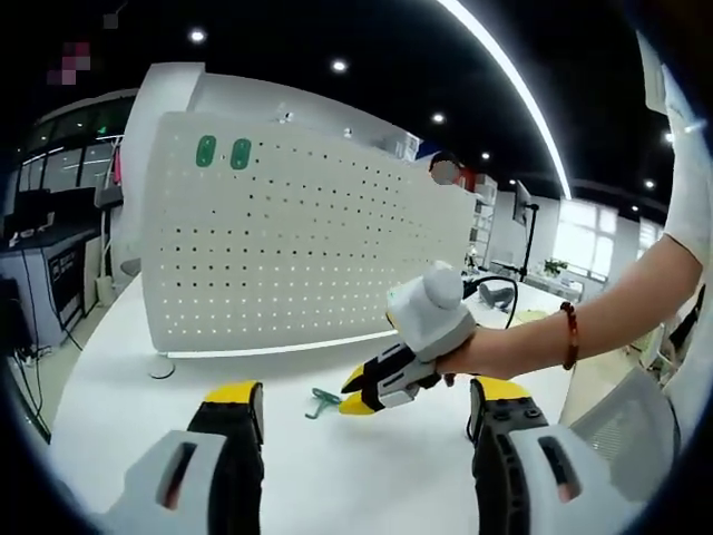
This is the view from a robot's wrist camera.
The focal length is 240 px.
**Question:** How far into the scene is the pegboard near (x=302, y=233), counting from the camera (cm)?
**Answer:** 34.9

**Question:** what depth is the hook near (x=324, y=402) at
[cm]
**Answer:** 28.4

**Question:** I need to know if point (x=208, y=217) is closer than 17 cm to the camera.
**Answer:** No

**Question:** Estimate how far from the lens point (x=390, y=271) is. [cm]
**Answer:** 47.1

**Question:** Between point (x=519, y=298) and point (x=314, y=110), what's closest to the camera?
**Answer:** point (x=519, y=298)

